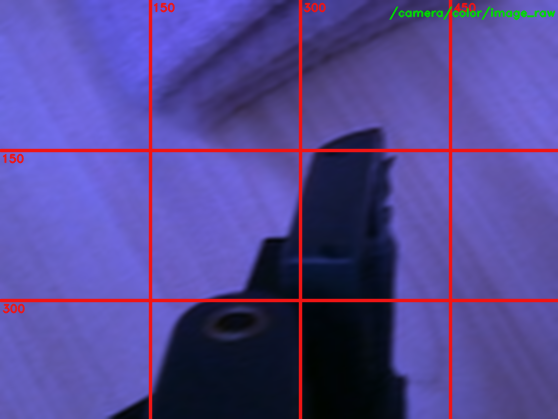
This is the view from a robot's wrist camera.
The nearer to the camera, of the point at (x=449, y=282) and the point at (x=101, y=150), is the point at (x=449, y=282).
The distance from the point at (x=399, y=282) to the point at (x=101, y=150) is 0.072 m.
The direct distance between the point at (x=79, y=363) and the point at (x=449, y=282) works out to 0.078 m.
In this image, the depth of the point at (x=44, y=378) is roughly 0.174 m.
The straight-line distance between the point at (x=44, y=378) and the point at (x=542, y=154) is 0.112 m.
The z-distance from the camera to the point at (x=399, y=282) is 0.154 m.
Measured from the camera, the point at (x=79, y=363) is 0.172 m away.
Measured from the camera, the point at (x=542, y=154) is 0.148 m away.
